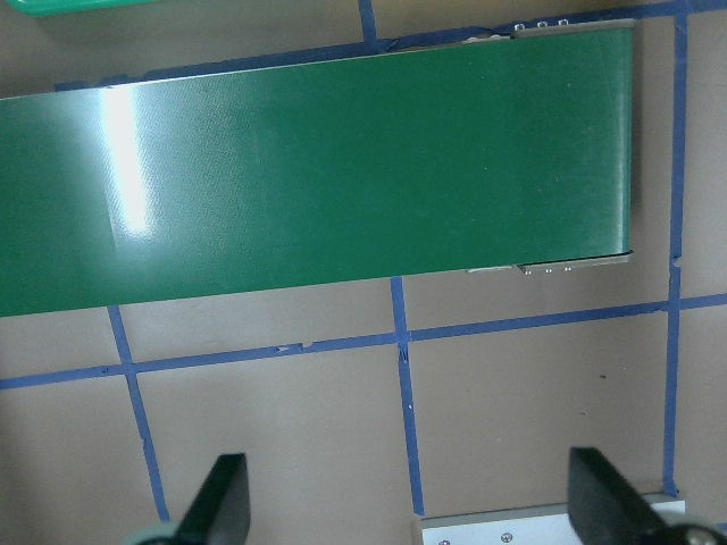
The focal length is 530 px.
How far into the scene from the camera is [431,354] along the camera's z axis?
1.542 feet

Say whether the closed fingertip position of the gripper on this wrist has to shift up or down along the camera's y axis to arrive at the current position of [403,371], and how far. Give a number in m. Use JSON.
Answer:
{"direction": "down", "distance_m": 0.032}

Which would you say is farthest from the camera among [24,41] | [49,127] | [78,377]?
[78,377]

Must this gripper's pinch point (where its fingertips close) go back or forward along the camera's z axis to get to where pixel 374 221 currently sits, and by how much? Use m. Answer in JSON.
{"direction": "forward", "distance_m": 0.208}

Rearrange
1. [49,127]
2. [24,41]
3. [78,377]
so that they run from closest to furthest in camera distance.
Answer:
1. [49,127]
2. [24,41]
3. [78,377]

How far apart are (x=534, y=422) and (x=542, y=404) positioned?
0.064 feet

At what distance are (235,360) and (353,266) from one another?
16.6cm

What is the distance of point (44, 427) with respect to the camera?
487 mm

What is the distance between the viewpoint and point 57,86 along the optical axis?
0.41m

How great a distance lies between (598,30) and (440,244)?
0.558 feet

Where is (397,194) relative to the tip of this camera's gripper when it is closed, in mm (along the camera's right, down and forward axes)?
(10, -111, 204)

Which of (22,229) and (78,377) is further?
(78,377)

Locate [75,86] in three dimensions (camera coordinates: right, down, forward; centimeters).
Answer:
(-22.7, -14.5, 41.1)

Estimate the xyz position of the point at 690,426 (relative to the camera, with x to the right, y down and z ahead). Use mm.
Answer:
(302, 143, 490)

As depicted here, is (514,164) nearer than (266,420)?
Yes

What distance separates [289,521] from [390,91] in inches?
16.14

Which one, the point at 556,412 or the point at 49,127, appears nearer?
the point at 49,127

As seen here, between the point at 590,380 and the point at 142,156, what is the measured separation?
16.27 inches

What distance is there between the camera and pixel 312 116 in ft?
1.15

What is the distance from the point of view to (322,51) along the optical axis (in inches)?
15.96

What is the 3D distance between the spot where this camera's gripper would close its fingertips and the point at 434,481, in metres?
0.38

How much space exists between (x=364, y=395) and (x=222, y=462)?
34.8 centimetres

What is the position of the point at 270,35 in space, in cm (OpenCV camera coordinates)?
(-7.2, -18.1, 40.2)

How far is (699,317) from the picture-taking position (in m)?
0.46

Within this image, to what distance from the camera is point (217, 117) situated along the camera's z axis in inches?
13.87

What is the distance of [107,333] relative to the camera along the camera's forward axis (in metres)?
0.46

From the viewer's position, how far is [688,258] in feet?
1.47
